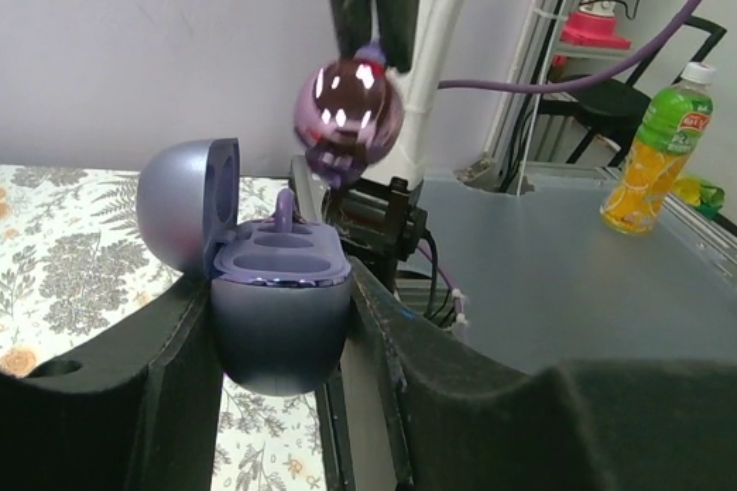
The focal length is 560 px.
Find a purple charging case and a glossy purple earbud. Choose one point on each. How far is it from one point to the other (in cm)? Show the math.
Purple charging case: at (278, 268), depth ≈ 10.7 cm
Glossy purple earbud: at (348, 117), depth ≈ 8.7 cm
Offset in the image plane ≈ 2.8 cm
Depth offset = 10.7 - 8.7 = 2.0 cm
Distance = sqrt(offset in the image plane^2 + depth offset^2) = sqrt(2.8^2 + 2.0^2) = 3.4 cm
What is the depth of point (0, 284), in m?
0.524
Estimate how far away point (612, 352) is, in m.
0.529
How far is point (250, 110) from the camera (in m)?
0.749
